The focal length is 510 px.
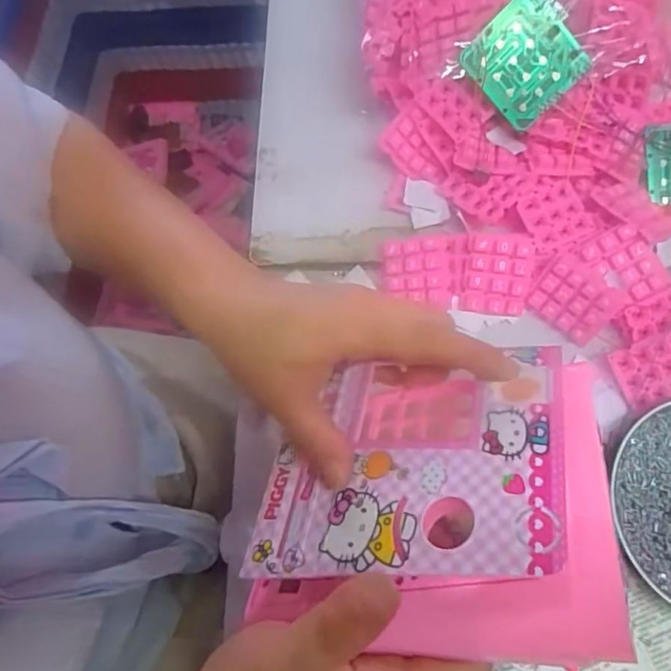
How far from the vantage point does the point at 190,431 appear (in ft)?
1.450

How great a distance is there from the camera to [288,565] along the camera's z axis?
225 mm

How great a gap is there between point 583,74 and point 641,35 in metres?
0.057

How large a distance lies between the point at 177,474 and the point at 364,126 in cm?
32.4

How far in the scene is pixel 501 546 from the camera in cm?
18.7

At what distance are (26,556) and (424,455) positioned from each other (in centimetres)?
17.8

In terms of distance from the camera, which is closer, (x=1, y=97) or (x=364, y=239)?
(x=1, y=97)

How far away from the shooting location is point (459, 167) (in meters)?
0.384

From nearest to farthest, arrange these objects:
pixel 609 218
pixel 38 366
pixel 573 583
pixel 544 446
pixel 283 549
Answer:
pixel 573 583
pixel 544 446
pixel 283 549
pixel 38 366
pixel 609 218

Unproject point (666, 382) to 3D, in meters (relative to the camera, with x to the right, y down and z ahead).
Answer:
(0.236, 0.033, 0.332)

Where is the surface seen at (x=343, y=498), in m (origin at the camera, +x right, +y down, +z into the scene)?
(0.006, 0.072, 0.230)

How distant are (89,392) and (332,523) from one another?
16.4 centimetres

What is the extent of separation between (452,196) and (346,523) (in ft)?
0.872

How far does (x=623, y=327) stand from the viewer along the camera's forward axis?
34.9 centimetres

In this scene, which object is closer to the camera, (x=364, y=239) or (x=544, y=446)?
(x=544, y=446)

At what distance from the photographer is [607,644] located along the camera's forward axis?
0.167 m

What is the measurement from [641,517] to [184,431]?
35.0 cm

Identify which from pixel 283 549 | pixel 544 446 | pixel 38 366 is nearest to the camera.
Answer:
pixel 544 446

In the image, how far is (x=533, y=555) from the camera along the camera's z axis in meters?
0.180

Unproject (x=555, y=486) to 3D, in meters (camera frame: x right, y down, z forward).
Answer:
(0.089, 0.060, 0.193)

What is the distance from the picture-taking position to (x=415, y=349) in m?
0.239

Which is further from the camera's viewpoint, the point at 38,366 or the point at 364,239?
the point at 364,239

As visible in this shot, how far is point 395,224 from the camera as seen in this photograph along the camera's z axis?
40.3cm
